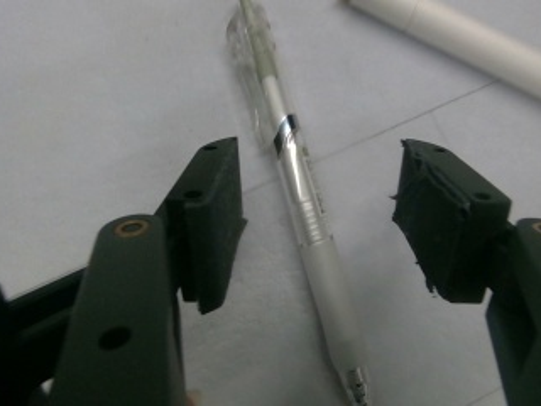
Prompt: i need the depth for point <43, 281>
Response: 4.8 inches.

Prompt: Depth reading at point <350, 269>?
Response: 4.7 inches.

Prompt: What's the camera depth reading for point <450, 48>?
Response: 4.9 inches.

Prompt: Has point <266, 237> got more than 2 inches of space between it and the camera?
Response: Yes.

